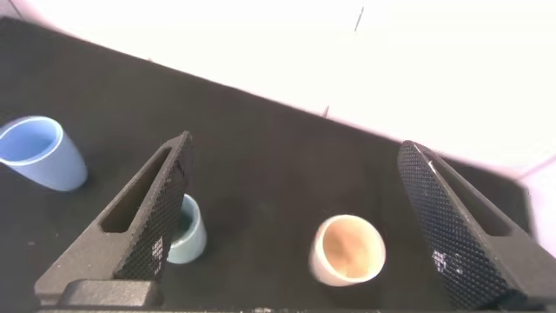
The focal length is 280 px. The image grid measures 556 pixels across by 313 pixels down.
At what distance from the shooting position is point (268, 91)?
0.572 meters

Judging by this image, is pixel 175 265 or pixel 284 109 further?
pixel 284 109

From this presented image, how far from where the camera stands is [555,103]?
41.2 centimetres

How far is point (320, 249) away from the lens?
33.0 centimetres

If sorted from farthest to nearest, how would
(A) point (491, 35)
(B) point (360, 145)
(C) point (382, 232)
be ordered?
(B) point (360, 145)
(C) point (382, 232)
(A) point (491, 35)

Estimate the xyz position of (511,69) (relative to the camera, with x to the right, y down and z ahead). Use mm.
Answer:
(333, -128, 394)

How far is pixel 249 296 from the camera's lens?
15.28 inches

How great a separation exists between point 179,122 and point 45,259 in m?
0.288

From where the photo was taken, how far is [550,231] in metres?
0.451

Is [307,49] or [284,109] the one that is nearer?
[307,49]

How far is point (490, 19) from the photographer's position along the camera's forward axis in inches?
14.01

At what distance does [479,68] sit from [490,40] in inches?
1.69

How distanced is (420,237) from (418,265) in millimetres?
47

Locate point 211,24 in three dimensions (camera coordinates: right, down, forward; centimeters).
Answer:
(-11.4, -23.8, 49.6)

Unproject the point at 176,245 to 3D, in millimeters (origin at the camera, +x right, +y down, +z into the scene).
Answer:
(-111, 96, 314)

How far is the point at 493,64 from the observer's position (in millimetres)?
396

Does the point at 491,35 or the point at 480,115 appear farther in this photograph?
the point at 480,115

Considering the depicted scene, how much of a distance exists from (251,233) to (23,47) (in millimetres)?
649

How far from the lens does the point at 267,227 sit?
1.447 feet

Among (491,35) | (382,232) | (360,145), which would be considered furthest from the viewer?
(360,145)

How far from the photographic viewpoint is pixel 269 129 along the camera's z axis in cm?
53.7

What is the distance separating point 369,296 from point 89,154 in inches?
19.84

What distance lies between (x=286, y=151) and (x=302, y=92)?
0.125 metres
